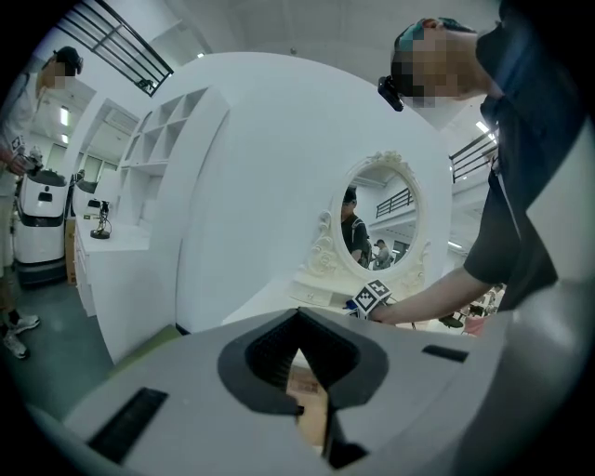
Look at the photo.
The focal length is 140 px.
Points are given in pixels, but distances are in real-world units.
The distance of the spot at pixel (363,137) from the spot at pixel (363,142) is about 4 cm.
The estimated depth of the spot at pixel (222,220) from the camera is 79 cm.
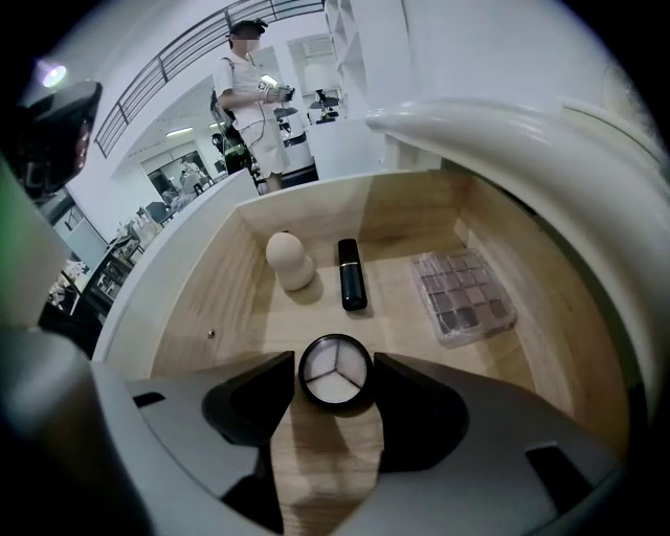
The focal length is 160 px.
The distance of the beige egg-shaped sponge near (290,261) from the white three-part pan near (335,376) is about 10 cm.
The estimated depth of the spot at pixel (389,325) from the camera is 12 cm.
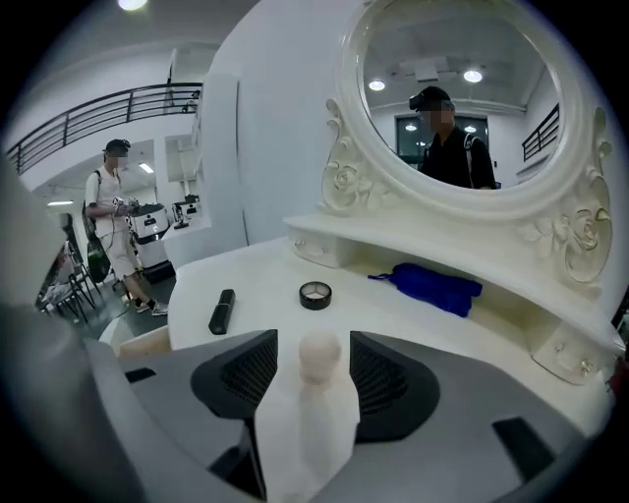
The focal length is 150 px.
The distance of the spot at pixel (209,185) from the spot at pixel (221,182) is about 8 cm.
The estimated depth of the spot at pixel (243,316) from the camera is 19 cm.
